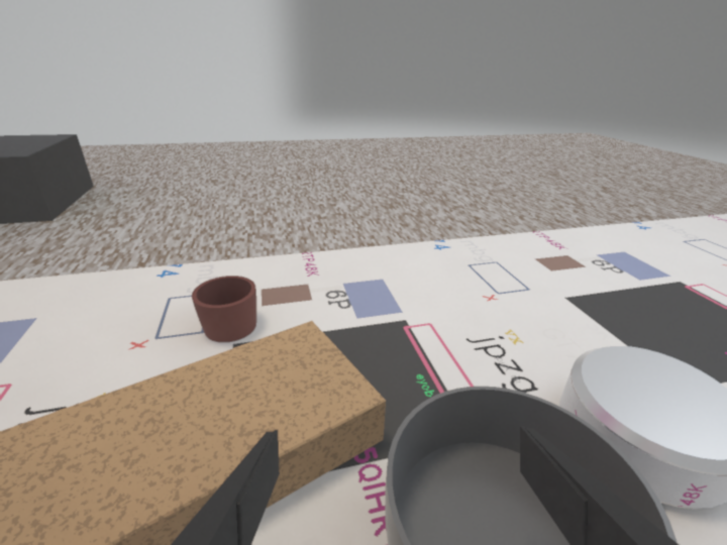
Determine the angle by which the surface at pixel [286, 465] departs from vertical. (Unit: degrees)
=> Approximately 0 degrees.
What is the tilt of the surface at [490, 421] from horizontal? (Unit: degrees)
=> Approximately 86 degrees.
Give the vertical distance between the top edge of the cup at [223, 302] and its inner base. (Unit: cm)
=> Approximately 3 cm.
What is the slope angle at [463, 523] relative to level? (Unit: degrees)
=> Approximately 0 degrees.
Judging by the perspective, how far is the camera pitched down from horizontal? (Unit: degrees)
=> Approximately 29 degrees.
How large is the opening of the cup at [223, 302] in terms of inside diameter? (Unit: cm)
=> Approximately 4 cm.
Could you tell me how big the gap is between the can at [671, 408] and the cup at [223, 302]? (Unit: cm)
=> Approximately 21 cm.
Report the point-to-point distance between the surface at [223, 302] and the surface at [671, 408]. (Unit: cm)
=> Approximately 30 cm.
